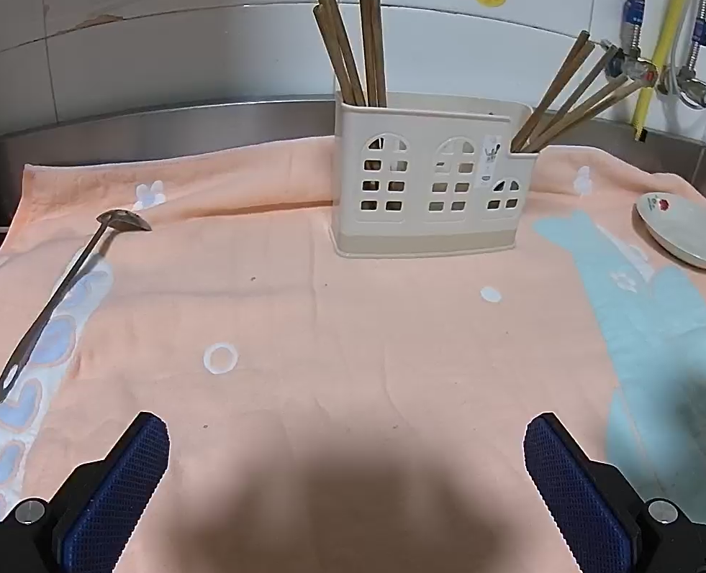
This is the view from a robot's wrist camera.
Give me the depth of the long metal spoon at (30, 336). Reply in plain English.
In camera coordinates, the long metal spoon at (30, 336) has a depth of 0.284 metres.

Given the spot at pixel (447, 274) and the spot at pixel (434, 375), return the one farther from the camera. Reply in plain English.
Of the two, the spot at pixel (447, 274) and the spot at pixel (434, 375), the farther is the spot at pixel (447, 274).

Let me know whether the cream utensil caddy at (432, 195) is farther from the camera than 0.93 metres.
no

Check whether the distance from the camera to the small white saucer at (691, 231) is below 1 metre.
yes

What distance separates the spot at pixel (412, 163) from the camera? Reply in plain English.
The range from the camera to the spot at pixel (412, 163) is 0.360 metres.

how far away is the spot at pixel (121, 350) from the camera in this shot
Reply in plain English.
Seen from the camera, the spot at pixel (121, 350) lies at a depth of 0.289 metres.

